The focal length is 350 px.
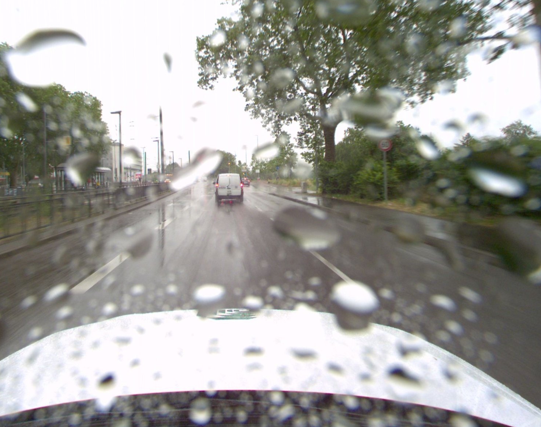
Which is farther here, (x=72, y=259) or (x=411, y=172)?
(x=411, y=172)

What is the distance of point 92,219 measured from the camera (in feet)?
37.9

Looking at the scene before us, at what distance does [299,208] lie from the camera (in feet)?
57.5

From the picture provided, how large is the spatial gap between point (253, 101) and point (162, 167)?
11.5 meters

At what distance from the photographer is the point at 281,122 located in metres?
31.2

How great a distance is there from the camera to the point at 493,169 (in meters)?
10.9

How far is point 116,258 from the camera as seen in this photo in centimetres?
646

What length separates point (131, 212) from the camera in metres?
14.8

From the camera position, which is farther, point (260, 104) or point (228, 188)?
point (260, 104)

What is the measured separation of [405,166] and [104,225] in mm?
20121

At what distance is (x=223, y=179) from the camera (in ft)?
68.1

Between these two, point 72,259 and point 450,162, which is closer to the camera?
point 450,162

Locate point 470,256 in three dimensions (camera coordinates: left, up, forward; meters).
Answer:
(-3.68, -0.76, 7.42)

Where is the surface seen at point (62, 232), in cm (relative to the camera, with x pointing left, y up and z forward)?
(547, -51, 874)

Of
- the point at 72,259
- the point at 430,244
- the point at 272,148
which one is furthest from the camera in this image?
the point at 272,148

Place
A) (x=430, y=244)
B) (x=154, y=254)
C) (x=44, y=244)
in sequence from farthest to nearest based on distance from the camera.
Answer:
(x=430, y=244) > (x=44, y=244) > (x=154, y=254)

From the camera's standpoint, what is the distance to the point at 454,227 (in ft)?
33.8

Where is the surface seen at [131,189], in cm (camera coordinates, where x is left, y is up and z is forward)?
(750, 122, 1827)

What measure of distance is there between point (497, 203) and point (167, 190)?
2800cm

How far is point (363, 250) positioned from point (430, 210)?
6.90m

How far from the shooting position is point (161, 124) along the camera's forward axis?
33.9 m

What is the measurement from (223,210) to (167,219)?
27.7ft

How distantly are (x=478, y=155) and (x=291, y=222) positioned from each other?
19.6 feet
